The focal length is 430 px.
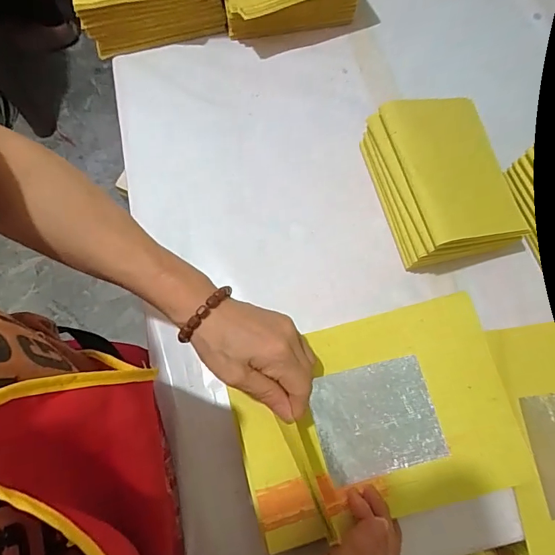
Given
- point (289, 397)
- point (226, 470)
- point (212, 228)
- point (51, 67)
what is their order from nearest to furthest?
point (289, 397) → point (226, 470) → point (212, 228) → point (51, 67)

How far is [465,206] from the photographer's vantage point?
1.379 feet

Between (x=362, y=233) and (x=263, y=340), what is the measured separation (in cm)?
22.9

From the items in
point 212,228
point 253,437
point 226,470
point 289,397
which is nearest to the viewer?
point 289,397

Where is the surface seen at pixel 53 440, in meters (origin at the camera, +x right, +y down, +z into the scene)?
(-0.095, 0.069, 0.183)

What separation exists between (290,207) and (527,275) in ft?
0.88

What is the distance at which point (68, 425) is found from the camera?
18.8cm

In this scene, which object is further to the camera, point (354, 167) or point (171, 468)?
point (354, 167)

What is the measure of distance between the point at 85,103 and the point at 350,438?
5.404ft

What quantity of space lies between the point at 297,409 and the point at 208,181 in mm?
292

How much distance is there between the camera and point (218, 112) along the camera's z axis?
0.53 meters

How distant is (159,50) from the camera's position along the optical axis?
1.813ft

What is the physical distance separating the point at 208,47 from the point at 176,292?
0.39 metres

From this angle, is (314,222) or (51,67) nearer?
(314,222)

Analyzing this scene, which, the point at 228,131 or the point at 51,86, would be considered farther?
the point at 51,86

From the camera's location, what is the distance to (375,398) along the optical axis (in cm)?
38.0

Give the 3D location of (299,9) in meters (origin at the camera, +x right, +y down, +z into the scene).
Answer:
(0.027, -0.320, 0.519)

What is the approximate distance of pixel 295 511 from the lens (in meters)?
0.35

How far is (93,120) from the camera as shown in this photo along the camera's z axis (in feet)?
5.19

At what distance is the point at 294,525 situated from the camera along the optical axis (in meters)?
0.34

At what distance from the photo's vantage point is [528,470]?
13.58 inches

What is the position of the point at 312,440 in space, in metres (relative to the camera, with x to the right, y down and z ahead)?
(0.029, 0.136, 0.362)

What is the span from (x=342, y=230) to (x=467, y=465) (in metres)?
0.26
